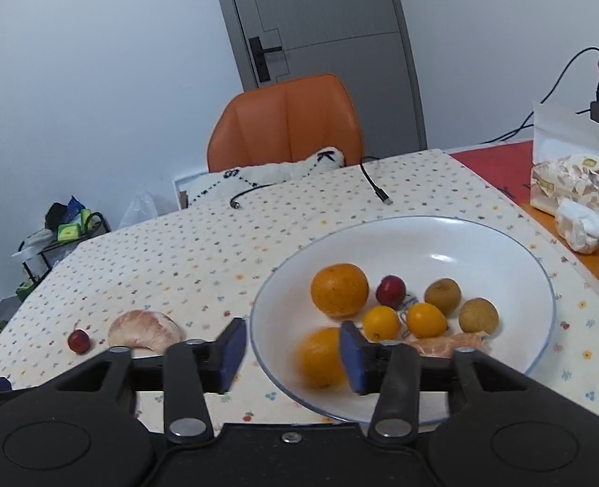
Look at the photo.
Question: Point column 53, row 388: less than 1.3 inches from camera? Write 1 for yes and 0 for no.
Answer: 0

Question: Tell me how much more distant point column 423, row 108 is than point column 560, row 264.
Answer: about 57.0 inches

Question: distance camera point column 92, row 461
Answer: about 1.6 inches

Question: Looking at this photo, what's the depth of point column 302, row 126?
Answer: about 37.6 inches

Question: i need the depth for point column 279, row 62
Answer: about 61.5 inches

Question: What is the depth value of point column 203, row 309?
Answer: about 12.7 inches

